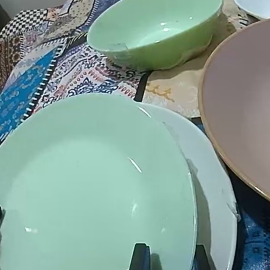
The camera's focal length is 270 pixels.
### I want to know how far the pale green plate at (87, 212) is from the camera. Answer in cm. A rough figure will do. Format: JSON
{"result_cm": 16}

### Please report the distance between the lens and the white plate at (211, 201). Answer in cm. A rough figure will do. Format: JSON
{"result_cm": 13}

### In this photo, does the spot at (131, 50) lie less than 40 centimeters from the point the shot was taken from? Format: JSON
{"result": true}

### Is it the green bowl at (156, 24) or the spot at (238, 42) that's farther from the camera? Format: JSON
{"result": "green bowl at (156, 24)"}

### Give the depth of the spot at (171, 171) relative to the camera. Answer in cm. A rough figure will do. Format: JSON
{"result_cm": 13}

### Let me know the depth of the spot at (147, 249). Answer in cm. A rough figure will do. Format: JSON
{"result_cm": 11}

